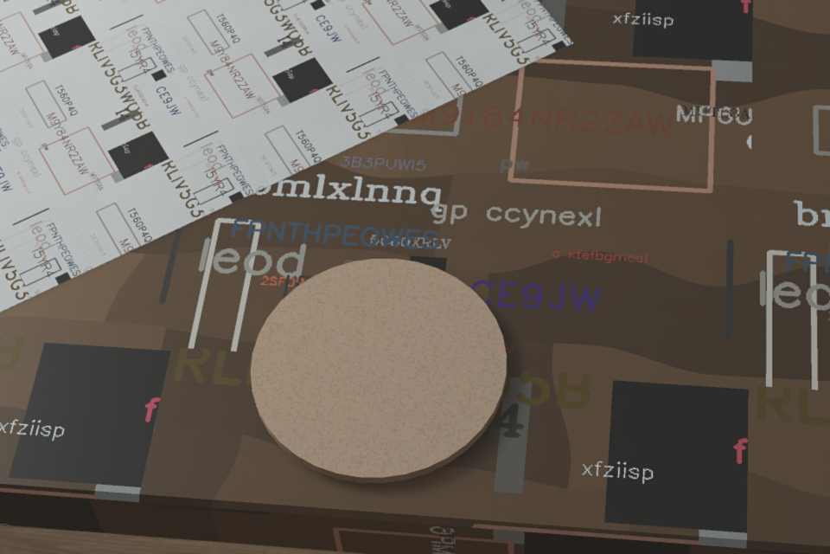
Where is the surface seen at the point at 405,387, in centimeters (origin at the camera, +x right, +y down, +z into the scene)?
(-0.3, 3.8, 61.8)

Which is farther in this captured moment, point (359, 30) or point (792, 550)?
point (359, 30)

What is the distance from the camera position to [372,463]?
603mm

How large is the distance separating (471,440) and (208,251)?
12.6cm

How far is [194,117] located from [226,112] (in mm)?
12

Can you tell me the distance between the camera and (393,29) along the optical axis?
2.349 ft

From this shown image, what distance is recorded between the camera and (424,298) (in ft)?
2.095

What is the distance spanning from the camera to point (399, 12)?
721 millimetres

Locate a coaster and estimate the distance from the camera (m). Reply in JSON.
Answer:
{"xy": [379, 370], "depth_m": 0.623}

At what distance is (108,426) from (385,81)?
17.6 centimetres

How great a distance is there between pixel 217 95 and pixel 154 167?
0.041 meters

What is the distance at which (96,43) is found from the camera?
2.365 ft

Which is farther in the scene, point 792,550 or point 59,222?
point 59,222

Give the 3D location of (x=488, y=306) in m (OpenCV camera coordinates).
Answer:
(0.026, 0.011, 0.640)

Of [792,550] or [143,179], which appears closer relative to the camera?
[792,550]

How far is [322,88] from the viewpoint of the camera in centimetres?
70.1

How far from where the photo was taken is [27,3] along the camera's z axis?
2.413 feet

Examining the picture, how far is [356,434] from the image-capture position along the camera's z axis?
1.998ft
